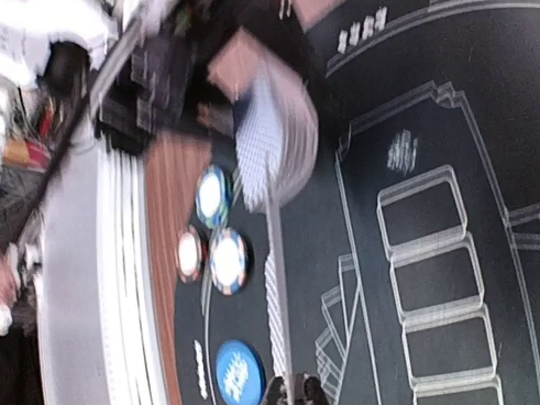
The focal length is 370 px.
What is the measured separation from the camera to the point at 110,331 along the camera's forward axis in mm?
414

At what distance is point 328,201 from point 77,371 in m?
0.506

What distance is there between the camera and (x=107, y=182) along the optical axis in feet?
1.624

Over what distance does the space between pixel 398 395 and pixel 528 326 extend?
76mm

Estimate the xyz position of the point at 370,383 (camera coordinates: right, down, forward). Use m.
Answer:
(0.054, 0.100, 0.184)

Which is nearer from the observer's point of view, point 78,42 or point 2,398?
point 78,42

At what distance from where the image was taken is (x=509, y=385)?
133 mm

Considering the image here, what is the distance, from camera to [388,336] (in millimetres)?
183

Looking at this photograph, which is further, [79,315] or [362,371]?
[79,315]

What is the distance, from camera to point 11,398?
776 mm

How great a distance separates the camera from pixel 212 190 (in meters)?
0.301

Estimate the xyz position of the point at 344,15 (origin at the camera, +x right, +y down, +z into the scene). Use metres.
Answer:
(0.053, -0.134, 0.242)

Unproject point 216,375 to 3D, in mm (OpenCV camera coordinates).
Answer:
(-43, 136, 270)

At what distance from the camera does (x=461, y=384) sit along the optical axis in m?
0.149

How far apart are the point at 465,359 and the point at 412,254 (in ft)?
0.199

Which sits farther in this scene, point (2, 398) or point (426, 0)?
point (2, 398)

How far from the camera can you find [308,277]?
226 mm

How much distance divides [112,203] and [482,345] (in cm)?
44.6

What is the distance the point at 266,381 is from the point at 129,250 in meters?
0.248

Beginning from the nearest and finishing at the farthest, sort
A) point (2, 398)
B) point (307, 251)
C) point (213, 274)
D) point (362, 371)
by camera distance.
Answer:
point (362, 371), point (307, 251), point (213, 274), point (2, 398)

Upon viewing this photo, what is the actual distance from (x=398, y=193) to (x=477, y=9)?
11.9 cm

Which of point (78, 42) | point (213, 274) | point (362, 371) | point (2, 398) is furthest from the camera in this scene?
point (2, 398)

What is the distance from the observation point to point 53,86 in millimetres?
428
